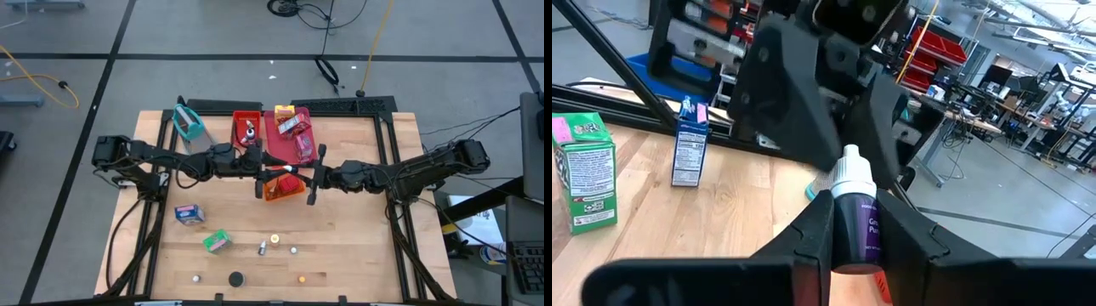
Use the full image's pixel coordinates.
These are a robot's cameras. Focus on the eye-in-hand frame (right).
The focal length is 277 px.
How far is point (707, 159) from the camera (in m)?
0.52
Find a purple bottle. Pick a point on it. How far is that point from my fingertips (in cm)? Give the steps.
Where the fingertips would meet: pixel (852, 201), depth ≈ 10.9 cm
Purple bottle: pixel (855, 222), depth ≈ 9.5 cm
Ahead = object depth − fingertip depth = 9.5 − 10.9 = -1.4 cm
Right of the fingertips ≈ 0.0 cm
Down from the fingertips ≈ 0.5 cm
Total distance = √(ahead² + right² + down²) = √((-1.4)² + 0.0² + 0.5²) = 1.5 cm
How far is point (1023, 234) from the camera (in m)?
2.67
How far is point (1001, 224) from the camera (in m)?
2.69
